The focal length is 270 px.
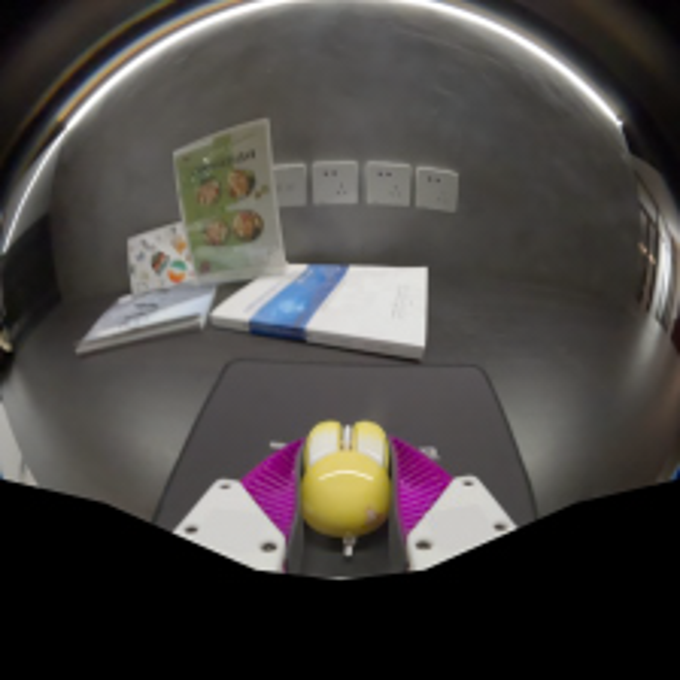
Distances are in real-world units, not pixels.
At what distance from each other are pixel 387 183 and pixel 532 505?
546 millimetres

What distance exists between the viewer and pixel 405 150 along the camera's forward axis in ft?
1.351

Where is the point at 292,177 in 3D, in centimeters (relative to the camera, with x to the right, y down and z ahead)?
(-9.5, -32.3, 45.4)

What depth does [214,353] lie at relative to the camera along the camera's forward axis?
1.044 ft

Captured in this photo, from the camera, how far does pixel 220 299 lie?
1.484 ft

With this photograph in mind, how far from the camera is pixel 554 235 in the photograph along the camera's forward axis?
457 mm

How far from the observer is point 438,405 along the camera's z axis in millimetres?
239

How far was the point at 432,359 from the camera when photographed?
304mm

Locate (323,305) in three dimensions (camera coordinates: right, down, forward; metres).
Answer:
(-0.024, -0.048, 0.371)

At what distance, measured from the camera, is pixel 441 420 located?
223 mm

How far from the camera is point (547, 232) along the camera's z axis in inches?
18.01

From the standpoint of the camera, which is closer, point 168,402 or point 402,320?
point 168,402

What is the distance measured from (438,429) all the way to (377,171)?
0.465m

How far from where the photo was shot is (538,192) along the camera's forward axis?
16.07 inches

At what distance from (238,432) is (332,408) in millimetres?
89

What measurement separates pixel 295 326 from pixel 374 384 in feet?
0.410

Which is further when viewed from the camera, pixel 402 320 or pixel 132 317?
pixel 132 317

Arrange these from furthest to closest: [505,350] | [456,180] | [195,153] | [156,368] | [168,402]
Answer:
[456,180]
[195,153]
[505,350]
[156,368]
[168,402]

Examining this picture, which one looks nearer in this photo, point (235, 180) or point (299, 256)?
point (235, 180)

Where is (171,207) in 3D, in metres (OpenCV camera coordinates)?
(-0.406, -0.315, 0.480)

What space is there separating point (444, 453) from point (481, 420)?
57 millimetres

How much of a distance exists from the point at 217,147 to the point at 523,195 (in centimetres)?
64.9

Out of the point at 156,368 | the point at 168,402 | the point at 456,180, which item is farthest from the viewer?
the point at 456,180
